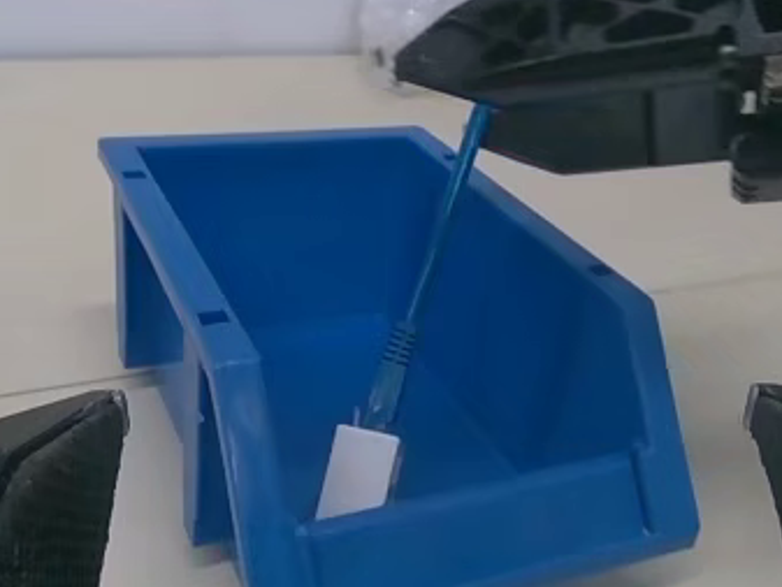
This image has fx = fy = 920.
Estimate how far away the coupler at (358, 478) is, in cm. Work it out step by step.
Physical size ≈ 1.9 cm
Opposite edges: (327, 471), (390, 486)
Apparent size = √((390 − 327)² + (486 − 471)²) = 65 px
Distance = focal length × physical size ÷ apparent size = 920 × 1.9 ÷ 65 = 26.9 cm
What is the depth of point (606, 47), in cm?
18.0
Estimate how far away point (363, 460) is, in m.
0.266
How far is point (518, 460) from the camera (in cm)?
29.5
